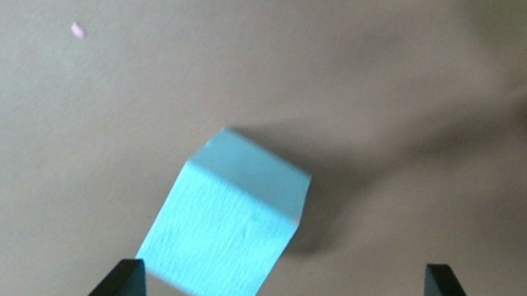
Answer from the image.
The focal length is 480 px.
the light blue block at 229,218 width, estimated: 0.057 m
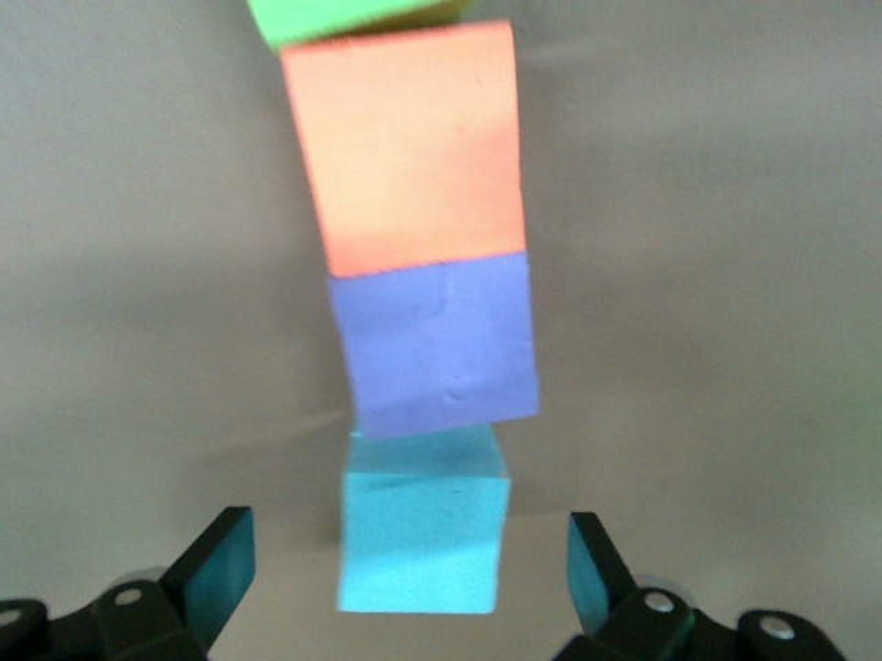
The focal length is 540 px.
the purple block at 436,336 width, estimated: 0.060 m
